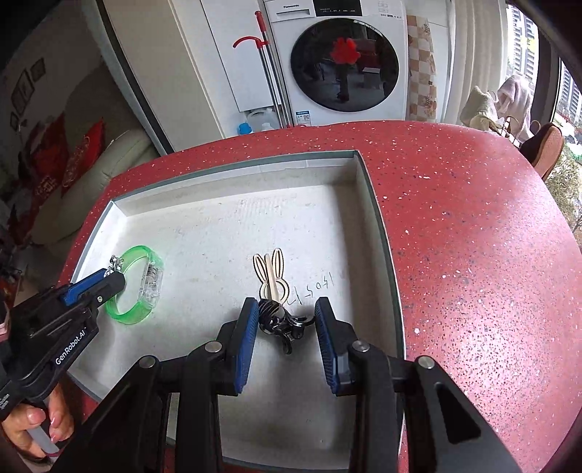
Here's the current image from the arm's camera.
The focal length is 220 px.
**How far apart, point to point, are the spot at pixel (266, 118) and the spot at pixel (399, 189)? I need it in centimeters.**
The distance is about 106.3 centimeters.

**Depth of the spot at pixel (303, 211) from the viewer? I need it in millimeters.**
The depth is 183 millimeters.

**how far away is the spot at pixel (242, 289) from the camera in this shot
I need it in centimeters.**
The camera is 15.4 centimeters from the spot at pixel (242, 289).

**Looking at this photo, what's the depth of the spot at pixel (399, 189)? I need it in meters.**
Roughly 0.181 meters.

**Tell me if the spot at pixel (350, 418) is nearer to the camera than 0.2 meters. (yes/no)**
yes

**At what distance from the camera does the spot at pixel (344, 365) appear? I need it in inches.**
It's about 2.7 inches away.

